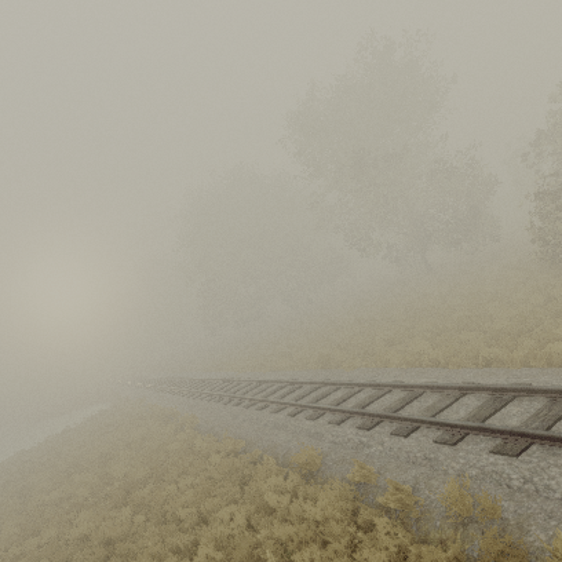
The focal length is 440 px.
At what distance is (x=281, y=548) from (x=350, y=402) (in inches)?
218

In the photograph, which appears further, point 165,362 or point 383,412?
point 165,362

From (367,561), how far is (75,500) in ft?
40.6

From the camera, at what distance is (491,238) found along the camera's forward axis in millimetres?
30986

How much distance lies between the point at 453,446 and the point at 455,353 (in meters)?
6.92

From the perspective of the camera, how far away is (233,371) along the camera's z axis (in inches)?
1134

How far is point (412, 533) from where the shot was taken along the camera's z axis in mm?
7226

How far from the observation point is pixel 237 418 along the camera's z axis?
658 inches

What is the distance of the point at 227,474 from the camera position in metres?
12.2

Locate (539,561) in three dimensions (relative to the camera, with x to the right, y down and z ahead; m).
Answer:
(3.08, 3.42, 5.64)

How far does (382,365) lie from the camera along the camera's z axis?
16.3 meters

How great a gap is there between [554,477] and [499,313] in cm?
1045

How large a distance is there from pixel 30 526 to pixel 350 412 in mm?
11341

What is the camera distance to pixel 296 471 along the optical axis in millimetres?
10723

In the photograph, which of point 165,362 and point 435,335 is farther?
point 165,362

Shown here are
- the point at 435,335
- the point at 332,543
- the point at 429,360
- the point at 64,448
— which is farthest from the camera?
the point at 64,448

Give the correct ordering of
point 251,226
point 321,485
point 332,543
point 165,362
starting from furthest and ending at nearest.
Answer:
point 165,362, point 251,226, point 321,485, point 332,543

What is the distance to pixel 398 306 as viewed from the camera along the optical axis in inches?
1012

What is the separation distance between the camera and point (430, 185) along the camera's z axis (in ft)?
100

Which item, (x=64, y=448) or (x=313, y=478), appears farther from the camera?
(x=64, y=448)

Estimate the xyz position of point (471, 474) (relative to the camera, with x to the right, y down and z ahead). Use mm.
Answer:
(3103, 3236, 7633)
